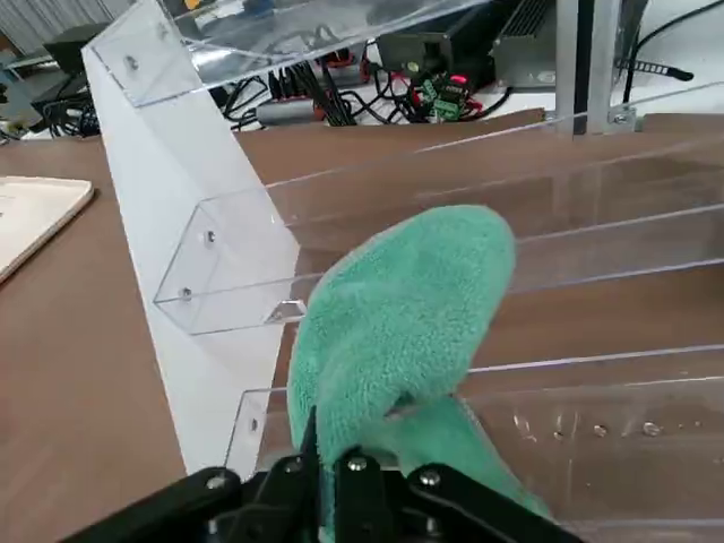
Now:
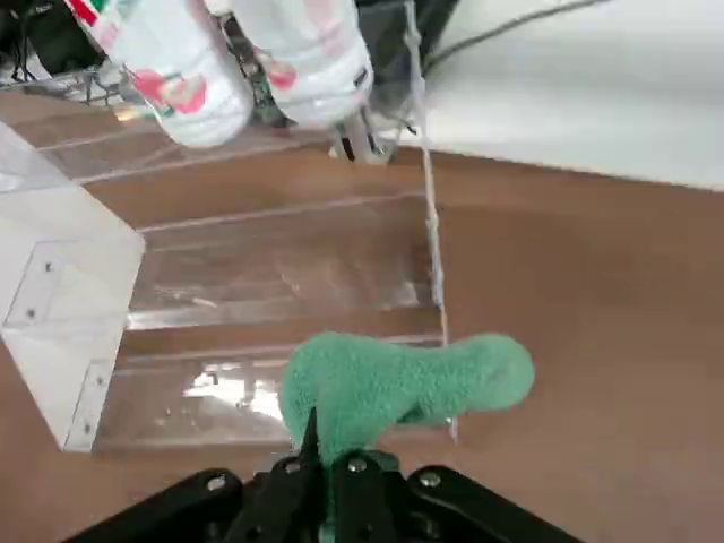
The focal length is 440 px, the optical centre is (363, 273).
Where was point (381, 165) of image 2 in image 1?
[625, 134]
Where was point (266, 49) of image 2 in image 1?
out of view
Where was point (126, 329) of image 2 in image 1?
[281, 355]
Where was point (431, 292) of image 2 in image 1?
out of view
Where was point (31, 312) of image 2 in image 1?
[186, 291]
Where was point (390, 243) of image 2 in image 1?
[681, 221]
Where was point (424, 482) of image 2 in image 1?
on the gripper
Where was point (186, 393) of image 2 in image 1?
hidden
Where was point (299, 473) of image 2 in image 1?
on the gripper
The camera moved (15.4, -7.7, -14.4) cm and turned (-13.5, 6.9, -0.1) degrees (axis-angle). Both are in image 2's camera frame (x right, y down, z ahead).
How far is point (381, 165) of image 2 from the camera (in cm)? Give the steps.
Same point in image 1: (625, 134)
Lens distortion: small
With the camera's turn undone = (625, 134) rotated by (13.5, -6.9, 0.1) degrees = (581, 23)
Shift in x = 581 - 381 = 200 px
Pixels from centre = 581 - 363 = 218 px
Depth = (focal length * move right - pixels from centre * move ahead) / shift = (440 * 15.4 - 218 * (-14.4)) / 200 = (6776 - (-3139.2)) / 200 = 9915.2 / 200 = 49.6 cm
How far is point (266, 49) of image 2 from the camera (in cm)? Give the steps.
Same point in image 1: out of view, so can't triangulate
Depth by eye ≈ 23.3 cm
